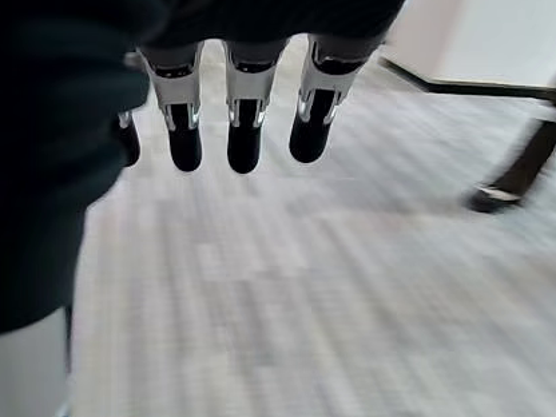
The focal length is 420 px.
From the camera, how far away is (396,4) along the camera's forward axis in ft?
0.347

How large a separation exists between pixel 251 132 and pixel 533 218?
1265 millimetres

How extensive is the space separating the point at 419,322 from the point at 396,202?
425 mm

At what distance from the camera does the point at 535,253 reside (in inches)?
43.82

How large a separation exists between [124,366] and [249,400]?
0.201m

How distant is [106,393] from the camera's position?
56.7 centimetres

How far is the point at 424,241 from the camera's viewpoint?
42.14 inches

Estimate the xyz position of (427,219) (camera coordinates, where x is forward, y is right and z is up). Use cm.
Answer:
(114.8, 36.6, -3.4)

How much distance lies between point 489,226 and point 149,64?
1190mm

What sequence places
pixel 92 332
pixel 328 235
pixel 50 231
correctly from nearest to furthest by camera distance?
pixel 50 231 → pixel 92 332 → pixel 328 235

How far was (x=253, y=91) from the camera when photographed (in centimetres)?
17.1

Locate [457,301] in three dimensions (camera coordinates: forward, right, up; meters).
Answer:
(0.917, 0.359, -0.192)

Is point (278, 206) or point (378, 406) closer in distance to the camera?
point (378, 406)

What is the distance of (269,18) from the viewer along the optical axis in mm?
95

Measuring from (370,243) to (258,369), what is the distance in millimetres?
463

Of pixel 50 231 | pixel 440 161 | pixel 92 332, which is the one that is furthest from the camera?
pixel 440 161

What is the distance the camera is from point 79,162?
58 millimetres

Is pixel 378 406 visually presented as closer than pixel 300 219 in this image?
Yes

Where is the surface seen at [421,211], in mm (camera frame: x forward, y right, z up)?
(1177, 361, -14)

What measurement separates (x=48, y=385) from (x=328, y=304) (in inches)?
31.13

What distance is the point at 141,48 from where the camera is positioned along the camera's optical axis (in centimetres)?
13.0

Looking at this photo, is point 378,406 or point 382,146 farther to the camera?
point 382,146

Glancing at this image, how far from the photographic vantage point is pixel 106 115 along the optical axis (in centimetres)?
6.1
